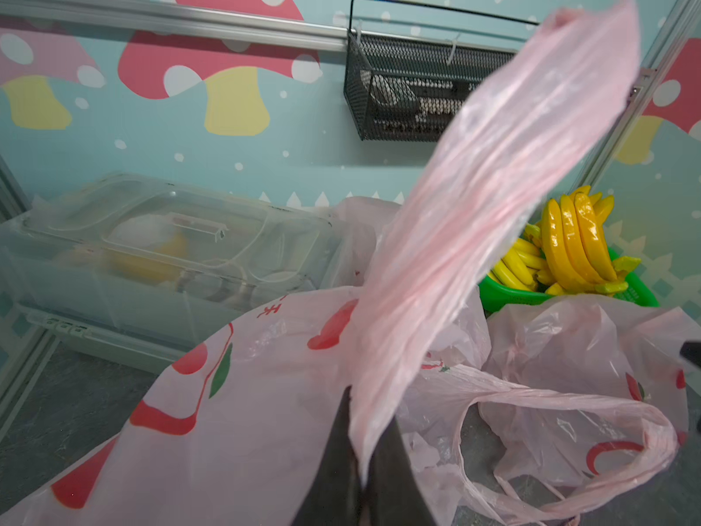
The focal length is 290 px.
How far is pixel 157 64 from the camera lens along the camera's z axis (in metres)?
0.454

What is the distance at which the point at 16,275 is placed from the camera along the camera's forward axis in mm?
373

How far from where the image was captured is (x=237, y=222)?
0.430m

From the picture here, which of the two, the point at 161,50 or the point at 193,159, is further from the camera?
the point at 193,159

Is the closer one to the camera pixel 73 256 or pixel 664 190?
pixel 73 256

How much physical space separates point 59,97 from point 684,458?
3.561ft

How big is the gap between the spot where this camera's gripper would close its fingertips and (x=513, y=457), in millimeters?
422

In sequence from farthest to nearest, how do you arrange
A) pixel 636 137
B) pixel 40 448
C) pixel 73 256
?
pixel 636 137, pixel 40 448, pixel 73 256

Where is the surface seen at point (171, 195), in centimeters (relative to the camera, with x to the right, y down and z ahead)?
(-27.4, -9.8, 46.3)

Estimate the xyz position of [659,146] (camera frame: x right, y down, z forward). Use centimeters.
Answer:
(68.3, -24.2, 61.0)

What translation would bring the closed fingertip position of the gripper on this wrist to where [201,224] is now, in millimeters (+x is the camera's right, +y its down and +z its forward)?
(-214, -100, 327)

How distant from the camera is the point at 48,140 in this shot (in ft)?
1.594

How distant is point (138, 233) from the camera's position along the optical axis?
0.399 m

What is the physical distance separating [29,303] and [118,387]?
15.6 centimetres

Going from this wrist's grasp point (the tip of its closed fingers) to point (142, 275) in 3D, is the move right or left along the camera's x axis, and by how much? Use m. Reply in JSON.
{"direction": "left", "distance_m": 0.241}

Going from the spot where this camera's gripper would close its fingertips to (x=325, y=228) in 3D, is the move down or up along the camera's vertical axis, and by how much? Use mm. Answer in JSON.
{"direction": "up", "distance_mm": 95}

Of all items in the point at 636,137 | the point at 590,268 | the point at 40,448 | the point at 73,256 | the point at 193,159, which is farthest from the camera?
the point at 636,137

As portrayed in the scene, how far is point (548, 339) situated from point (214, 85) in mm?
641

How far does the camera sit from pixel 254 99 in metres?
0.506

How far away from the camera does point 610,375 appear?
346 mm

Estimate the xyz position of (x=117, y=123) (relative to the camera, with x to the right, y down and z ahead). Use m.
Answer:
(-0.378, -0.212, 0.490)

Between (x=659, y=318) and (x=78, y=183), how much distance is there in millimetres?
910

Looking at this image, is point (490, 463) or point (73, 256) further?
point (490, 463)

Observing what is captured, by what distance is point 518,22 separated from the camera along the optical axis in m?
0.503

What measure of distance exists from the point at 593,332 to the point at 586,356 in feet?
0.098

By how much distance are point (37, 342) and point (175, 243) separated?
32.6cm

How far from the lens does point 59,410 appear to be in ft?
1.437
